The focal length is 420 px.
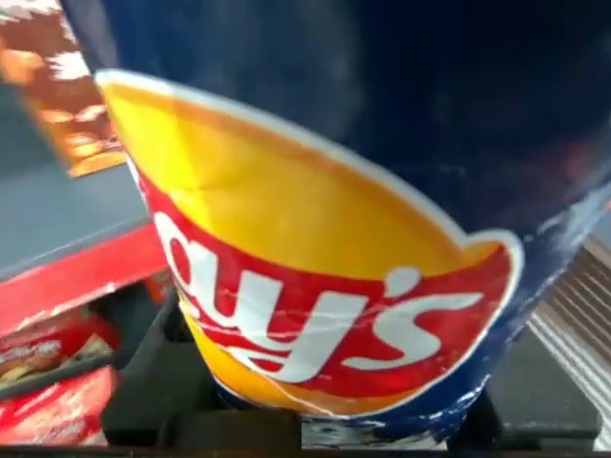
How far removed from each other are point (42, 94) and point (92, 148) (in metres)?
0.06

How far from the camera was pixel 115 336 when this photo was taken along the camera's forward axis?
0.63 metres

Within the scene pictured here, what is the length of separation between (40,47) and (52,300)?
0.598ft

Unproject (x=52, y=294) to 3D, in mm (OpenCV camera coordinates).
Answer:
(-194, 50, 314)

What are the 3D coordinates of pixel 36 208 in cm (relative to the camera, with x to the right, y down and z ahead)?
(-22.8, -1.8, 34.6)

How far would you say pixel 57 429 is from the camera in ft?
1.67

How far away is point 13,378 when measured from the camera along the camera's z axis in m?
0.57

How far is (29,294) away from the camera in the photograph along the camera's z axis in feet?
1.01

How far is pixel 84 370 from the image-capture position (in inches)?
24.10

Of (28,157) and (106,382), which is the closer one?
(28,157)

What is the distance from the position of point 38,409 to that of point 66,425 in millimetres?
50

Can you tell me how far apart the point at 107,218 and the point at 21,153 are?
13.2 cm

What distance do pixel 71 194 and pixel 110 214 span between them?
4.7 cm

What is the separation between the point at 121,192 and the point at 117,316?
384 mm

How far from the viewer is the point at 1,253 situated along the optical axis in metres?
0.32

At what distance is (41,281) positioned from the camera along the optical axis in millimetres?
309

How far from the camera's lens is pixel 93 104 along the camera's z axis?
306mm

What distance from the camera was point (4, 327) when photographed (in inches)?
12.03

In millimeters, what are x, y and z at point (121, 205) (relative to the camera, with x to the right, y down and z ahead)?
(-154, -20, 345)
